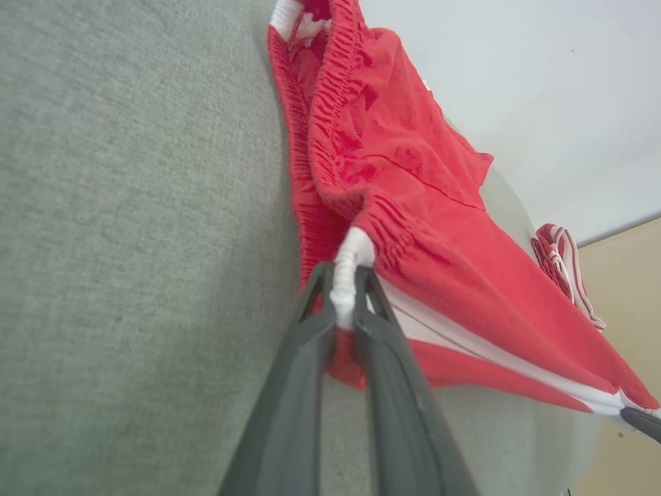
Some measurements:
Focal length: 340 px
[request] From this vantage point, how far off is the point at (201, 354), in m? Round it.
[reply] About 0.10m from the camera.
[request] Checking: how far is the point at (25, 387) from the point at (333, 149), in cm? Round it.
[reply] Somewhere around 15cm.
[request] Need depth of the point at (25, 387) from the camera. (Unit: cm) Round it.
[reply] Maybe 7cm.
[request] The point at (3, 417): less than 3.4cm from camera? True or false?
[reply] false
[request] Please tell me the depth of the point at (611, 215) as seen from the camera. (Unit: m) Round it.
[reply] Somewhere near 1.02m.
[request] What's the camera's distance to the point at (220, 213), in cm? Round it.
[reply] Roughly 13cm from the viewpoint.
